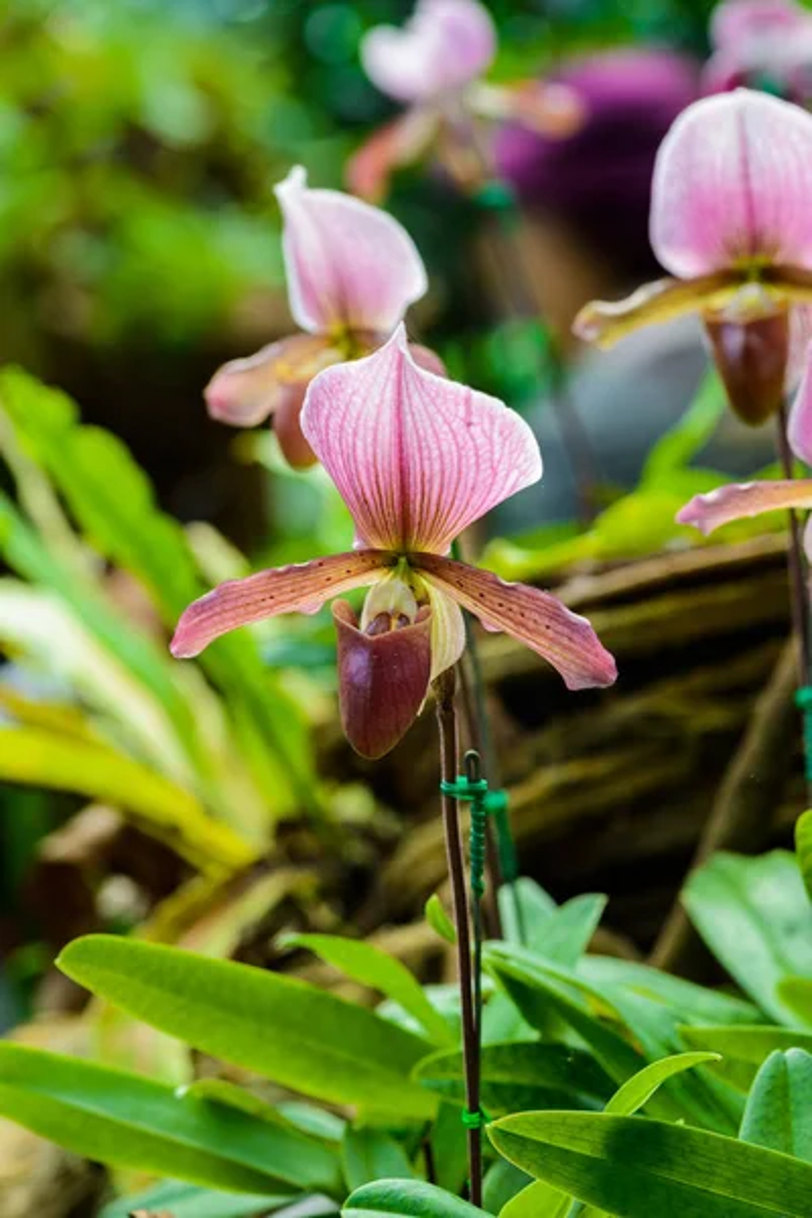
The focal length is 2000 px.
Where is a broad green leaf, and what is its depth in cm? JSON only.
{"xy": [258, 1022], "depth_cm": 48.8}
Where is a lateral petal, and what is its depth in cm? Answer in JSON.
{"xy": [273, 595], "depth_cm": 41.0}
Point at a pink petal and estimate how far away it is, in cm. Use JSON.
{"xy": [415, 449], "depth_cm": 39.7}
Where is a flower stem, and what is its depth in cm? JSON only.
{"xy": [459, 916], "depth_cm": 42.0}
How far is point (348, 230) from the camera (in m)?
0.488
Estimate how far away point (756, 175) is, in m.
0.468
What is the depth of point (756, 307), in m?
0.475
